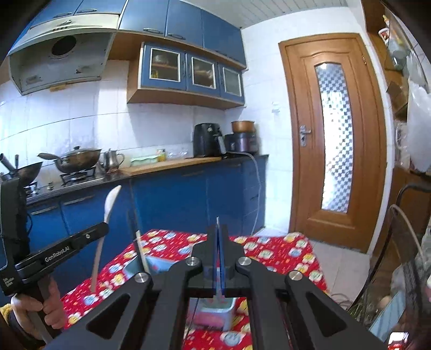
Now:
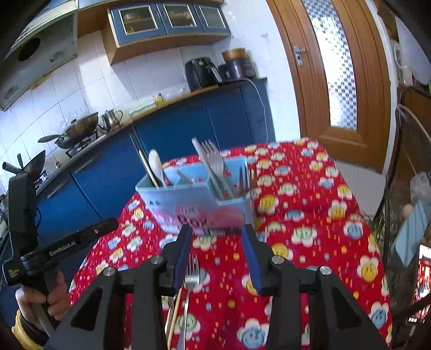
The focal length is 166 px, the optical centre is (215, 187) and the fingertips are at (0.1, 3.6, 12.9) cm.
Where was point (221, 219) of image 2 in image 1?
[201, 320]
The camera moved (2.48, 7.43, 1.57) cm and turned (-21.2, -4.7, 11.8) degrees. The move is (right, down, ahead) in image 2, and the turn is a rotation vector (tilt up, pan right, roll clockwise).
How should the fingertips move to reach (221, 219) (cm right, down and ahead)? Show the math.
In image 1: (201, 320)
Lens distortion: too large to triangulate
Depth ≈ 25.1 cm
Right of the camera ≈ 0.9 cm
Down from the camera ≈ 5.0 cm
Offset = (right, down, depth) - fingertips = (0.9, 5.0, 25.1) - (0.1, 3.6, 12.9) = (0.8, 1.4, 12.2) cm
Would the fingertips close on that exact spot? no
